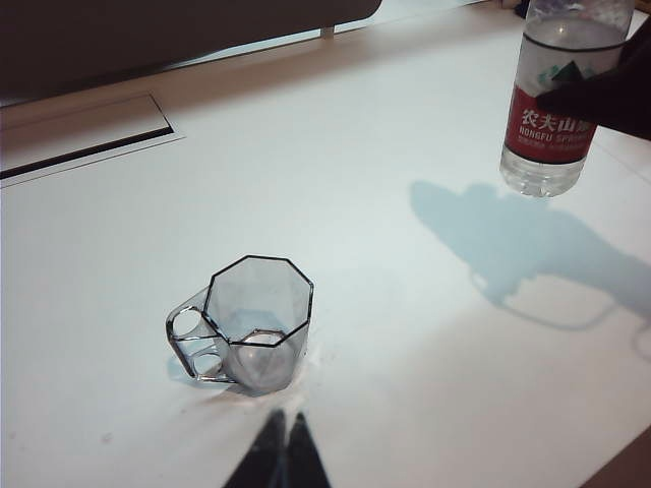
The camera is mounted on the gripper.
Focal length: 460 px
1. which is nearer, the spot at pixel (543, 104) or the mug @ (260, 320)
The spot at pixel (543, 104).
2. Let me know the depth of the bottle @ (552, 112).
32.4cm.
3. please estimate depth for the spot at pixel (534, 472)
37.5cm.
